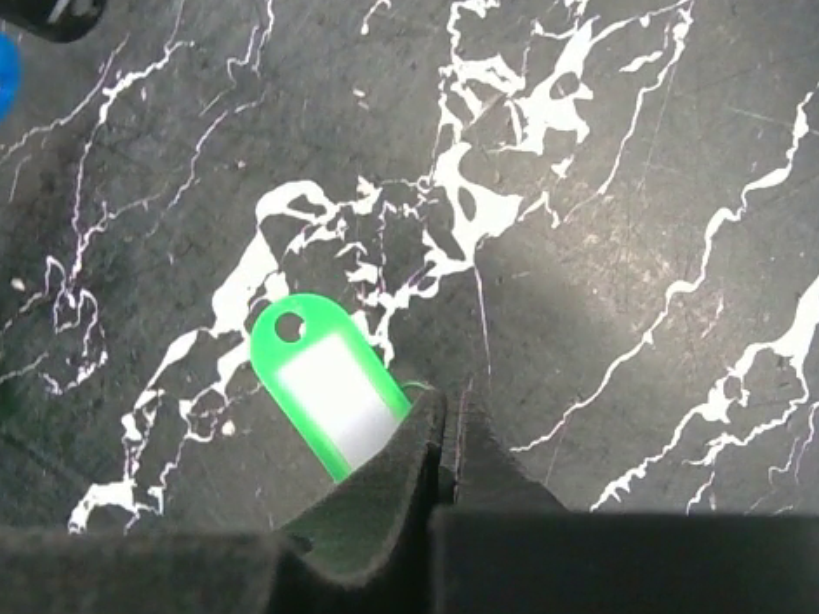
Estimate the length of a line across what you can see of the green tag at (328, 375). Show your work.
True size ≈ 2.2 cm
Edge pixels: (282, 409), (369, 345)
Apparent size = √((369 - 282)² + (409 - 345)²) = 108 px
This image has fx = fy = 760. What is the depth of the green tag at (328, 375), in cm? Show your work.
Depth = focal length · true size / apparent size = 760 · 2.2 / 108 = 15.5 cm
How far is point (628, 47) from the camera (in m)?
0.21
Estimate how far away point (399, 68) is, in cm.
21.1
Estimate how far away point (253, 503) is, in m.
0.22
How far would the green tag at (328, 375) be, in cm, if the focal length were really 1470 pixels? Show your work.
Depth = focal length · true size / apparent size = 1470 · 2.2 / 108 = 29.9 cm
